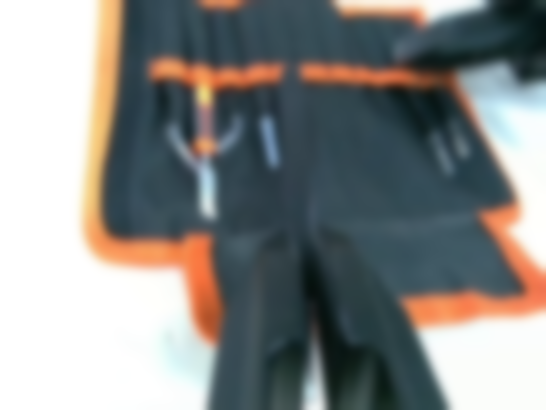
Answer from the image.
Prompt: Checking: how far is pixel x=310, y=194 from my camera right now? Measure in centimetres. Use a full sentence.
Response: From the lens, pixel x=310, y=194 is about 10.1 cm away.

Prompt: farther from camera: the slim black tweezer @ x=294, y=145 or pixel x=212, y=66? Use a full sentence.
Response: Of the slim black tweezer @ x=294, y=145 and pixel x=212, y=66, the more distant from the viewpoint is pixel x=212, y=66.

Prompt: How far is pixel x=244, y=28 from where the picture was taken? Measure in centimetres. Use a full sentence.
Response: The depth of pixel x=244, y=28 is 19.2 cm.

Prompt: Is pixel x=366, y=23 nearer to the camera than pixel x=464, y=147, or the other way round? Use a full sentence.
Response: Of pixel x=464, y=147 and pixel x=366, y=23, the shallower in depth is pixel x=464, y=147.

